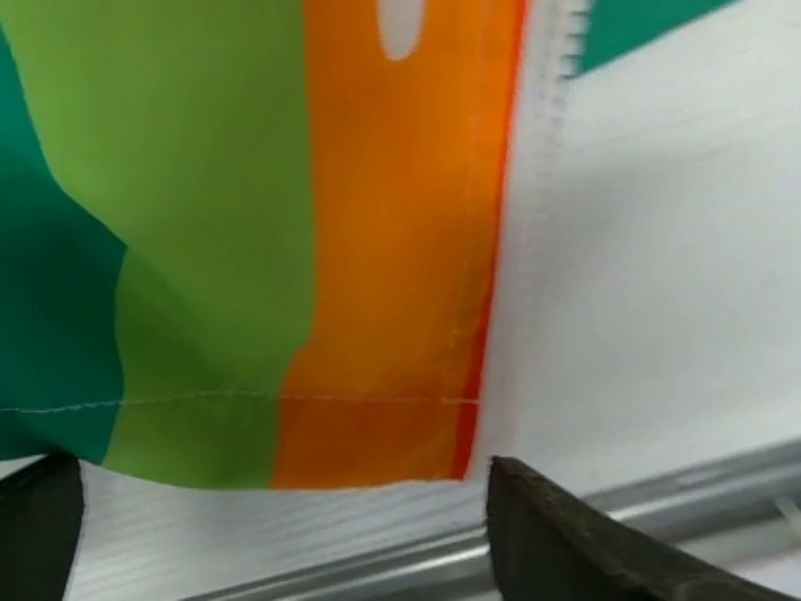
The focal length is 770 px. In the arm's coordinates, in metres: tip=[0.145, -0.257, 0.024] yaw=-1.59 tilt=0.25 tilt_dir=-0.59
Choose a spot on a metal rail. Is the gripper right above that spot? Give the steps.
Metal rail: pixel (712, 489)
Spot straight below the gripper: (275, 436)
Gap right in the picture ≈ 0.111 m
Gap up in the picture ≈ -0.035 m
Picture right, in the arm's axes = (cos(yaw), sin(yaw)) = (cos(-1.59), sin(-1.59)) = (-0.019, -1.000)
Picture up, in the arm's axes = (-sin(yaw), cos(yaw)) = (1.000, -0.019)
Move = gap right × picture right + gap up × picture up = 0.111 × (-0.019, -1.000) + (-0.035) × (1.000, -0.019) = (-0.037, -0.110) m
Goal = tip + move = (0.145, -0.257) + (-0.037, -0.110) = (0.108, -0.367) m
Length of the move = √((-0.037)² + (-0.110)²) = 0.116 m
Lined up (within 0.02 m)? 0.116 ≥ 0.02, so no
